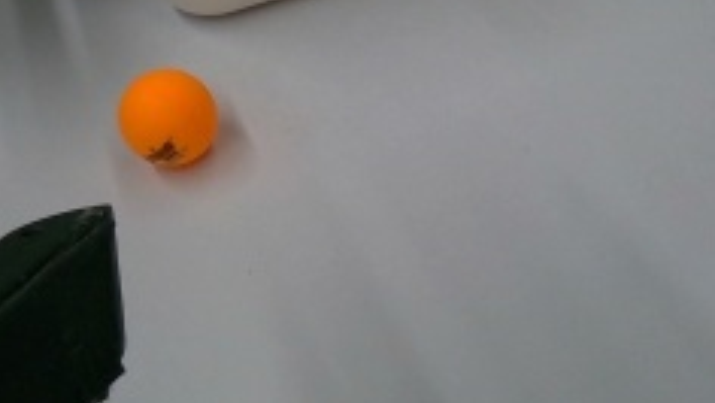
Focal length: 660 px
[request] Find the distance between pixel x=562, y=10 and the camera.
[reply] 329 mm.
[request] Where in the image do you see a ball, and how far from the camera (in millimetres)?
[reply] x=171, y=119, 259 mm
[request] Compute the depth of pixel x=404, y=210 in camera coordinates.
[reply] 263 mm.
